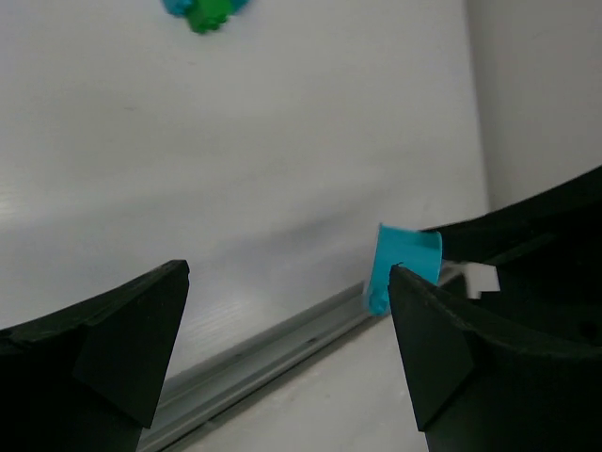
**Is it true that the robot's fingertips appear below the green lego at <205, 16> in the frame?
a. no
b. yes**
b

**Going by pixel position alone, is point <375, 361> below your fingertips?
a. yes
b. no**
a

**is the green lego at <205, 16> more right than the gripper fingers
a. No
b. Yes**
a

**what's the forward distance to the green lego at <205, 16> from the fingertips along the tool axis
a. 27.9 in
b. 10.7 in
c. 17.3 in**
b

